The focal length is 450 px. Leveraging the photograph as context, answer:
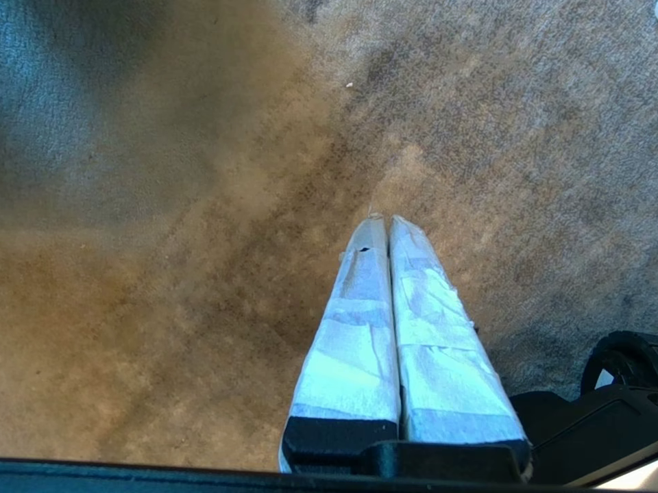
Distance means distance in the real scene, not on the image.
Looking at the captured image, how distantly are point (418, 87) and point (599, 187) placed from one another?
0.23 metres

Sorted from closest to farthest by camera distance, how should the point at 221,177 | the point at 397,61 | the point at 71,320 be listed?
the point at 397,61, the point at 221,177, the point at 71,320

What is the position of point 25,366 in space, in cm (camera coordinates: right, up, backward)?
(-37.6, -15.0, -55.6)

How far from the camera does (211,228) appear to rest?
507mm

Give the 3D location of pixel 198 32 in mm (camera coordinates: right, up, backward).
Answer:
(-135, 221, -463)

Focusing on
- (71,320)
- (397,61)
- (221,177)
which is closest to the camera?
(397,61)

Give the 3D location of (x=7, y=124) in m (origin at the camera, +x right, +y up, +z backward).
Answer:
(-0.350, 0.133, -0.493)

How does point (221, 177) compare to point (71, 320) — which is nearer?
point (221, 177)

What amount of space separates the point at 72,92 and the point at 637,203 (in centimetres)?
63.1

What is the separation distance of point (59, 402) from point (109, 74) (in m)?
0.40

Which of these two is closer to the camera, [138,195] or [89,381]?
[138,195]

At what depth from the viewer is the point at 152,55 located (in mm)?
470

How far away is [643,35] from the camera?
444mm

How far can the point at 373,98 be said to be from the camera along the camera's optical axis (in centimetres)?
47.0

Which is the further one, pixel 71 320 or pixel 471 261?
pixel 71 320

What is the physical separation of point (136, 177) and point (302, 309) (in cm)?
23.9

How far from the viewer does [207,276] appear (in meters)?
0.52

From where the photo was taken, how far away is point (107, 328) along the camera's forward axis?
1.771 ft

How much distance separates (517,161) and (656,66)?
170 mm

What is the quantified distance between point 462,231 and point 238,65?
0.30 metres

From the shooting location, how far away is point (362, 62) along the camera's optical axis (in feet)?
1.52

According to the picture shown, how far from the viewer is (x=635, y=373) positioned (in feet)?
1.45

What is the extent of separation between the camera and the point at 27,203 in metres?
0.51
